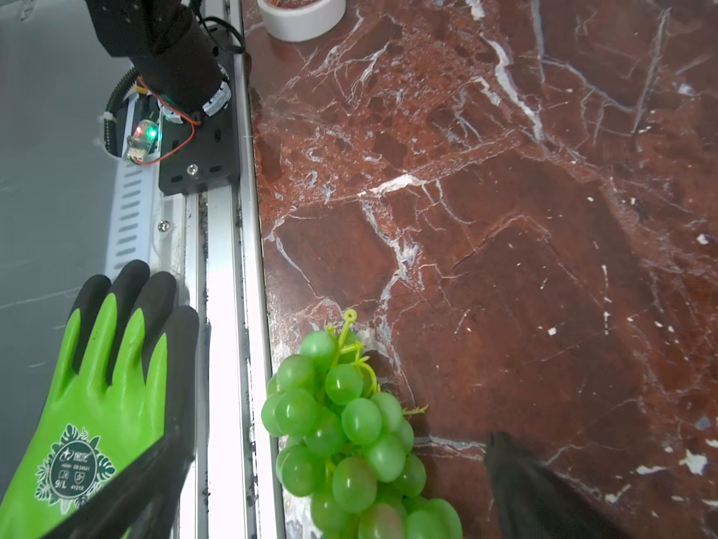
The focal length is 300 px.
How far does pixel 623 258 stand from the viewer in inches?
8.41

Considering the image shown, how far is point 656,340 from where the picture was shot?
0.195 m

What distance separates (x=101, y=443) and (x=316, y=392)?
0.453 feet

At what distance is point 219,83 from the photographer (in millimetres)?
268

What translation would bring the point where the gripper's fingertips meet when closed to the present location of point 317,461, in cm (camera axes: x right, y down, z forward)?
(-0.9, 2.9, 4.0)

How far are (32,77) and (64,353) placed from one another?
376mm

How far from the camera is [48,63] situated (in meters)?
0.343

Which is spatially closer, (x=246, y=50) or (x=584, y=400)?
(x=584, y=400)

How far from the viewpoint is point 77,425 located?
168mm

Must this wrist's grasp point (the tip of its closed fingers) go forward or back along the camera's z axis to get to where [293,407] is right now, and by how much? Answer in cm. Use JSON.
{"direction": "forward", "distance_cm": 3.5}

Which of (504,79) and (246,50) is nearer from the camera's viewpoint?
(504,79)

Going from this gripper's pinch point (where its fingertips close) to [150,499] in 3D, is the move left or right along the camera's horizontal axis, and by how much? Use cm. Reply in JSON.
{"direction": "left", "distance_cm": 4.3}

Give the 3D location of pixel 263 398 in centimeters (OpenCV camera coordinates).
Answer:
(-6.3, 7.9, 19.3)

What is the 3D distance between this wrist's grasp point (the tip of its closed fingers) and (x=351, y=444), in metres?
0.050

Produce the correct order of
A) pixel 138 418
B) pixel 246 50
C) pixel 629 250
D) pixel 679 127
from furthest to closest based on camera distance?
pixel 246 50, pixel 679 127, pixel 629 250, pixel 138 418

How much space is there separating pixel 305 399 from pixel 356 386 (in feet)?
0.088

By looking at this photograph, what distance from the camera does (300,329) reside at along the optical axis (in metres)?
0.208

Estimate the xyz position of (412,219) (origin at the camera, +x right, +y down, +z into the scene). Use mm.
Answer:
(39, -35, 233)

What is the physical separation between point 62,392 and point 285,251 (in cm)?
16.6

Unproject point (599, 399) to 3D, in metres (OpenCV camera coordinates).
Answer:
(0.135, 0.069, 0.185)

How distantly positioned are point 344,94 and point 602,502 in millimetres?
322

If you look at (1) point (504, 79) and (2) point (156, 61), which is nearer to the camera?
(2) point (156, 61)

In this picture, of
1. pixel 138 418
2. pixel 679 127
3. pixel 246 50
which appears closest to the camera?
pixel 138 418

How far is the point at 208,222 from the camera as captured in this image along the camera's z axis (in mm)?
244

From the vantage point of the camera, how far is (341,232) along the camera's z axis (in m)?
0.233

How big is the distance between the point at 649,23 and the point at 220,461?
1.532ft

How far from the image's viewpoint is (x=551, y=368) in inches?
7.55
